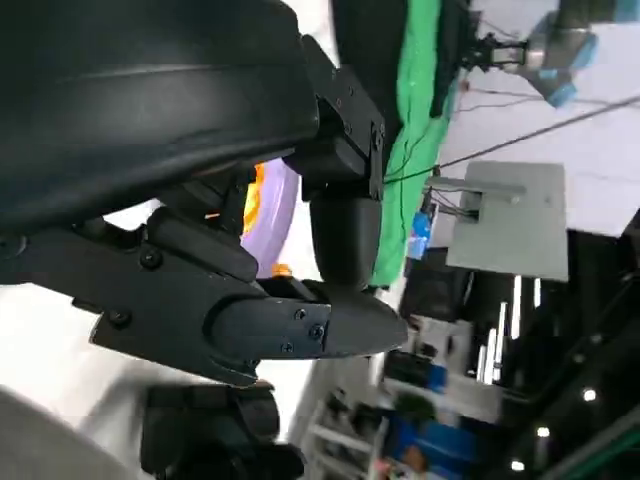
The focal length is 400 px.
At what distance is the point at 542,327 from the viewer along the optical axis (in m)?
4.469

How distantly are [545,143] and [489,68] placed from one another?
1.012 meters

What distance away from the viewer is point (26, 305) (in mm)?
197

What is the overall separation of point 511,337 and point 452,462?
1530 millimetres

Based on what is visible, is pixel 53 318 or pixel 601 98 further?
pixel 601 98

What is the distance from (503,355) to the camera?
454.7cm

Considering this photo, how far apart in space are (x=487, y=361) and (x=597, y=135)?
3533 millimetres

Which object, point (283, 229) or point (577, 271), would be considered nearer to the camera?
point (283, 229)

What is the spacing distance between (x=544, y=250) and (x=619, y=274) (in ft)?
9.977

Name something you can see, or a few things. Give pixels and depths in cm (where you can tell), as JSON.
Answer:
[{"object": "purple plate", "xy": [277, 216], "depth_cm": 43.9}, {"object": "green cloth", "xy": [415, 109]}]

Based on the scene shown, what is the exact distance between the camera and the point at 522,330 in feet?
14.769

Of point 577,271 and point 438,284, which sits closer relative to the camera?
point 438,284

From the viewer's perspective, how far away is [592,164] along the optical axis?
1780 millimetres

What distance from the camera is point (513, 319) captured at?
14.837 feet

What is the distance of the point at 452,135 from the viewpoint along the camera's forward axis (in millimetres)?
1856

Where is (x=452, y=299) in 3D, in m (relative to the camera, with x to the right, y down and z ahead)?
(0.654, 0.299, 2.023)

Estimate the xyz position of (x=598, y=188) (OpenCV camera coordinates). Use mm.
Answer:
(1303, -254, 1858)

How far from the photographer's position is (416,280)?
2.002 m
